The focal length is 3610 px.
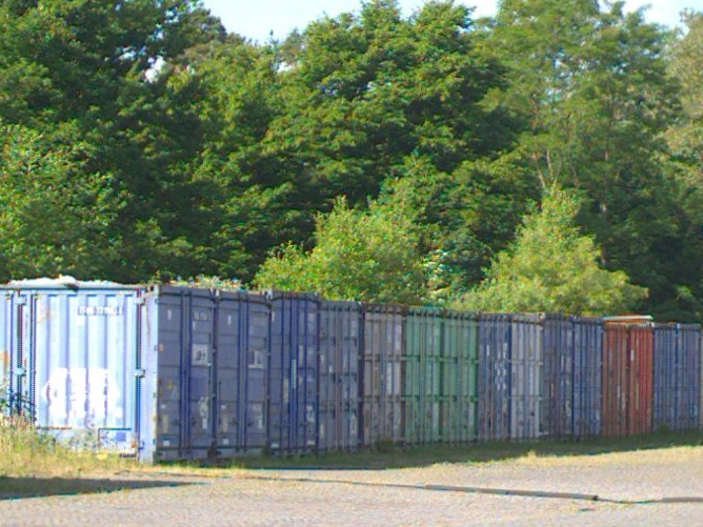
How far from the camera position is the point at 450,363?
64.0 m

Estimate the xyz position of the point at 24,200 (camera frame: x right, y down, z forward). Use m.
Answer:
(-5.63, -1.08, 62.24)

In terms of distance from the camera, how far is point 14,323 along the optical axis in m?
52.2

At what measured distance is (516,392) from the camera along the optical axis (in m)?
68.2

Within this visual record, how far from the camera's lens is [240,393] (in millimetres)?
53466

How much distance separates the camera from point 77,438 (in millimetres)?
51669

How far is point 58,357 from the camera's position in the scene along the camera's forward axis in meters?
51.9

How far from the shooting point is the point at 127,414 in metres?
51.5

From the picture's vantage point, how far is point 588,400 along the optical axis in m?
73.7

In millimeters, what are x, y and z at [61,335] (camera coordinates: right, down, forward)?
(-4172, 1020, 51930)

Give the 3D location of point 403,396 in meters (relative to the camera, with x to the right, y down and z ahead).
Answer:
(0.88, 2.25, 61.38)

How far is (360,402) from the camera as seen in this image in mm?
59094
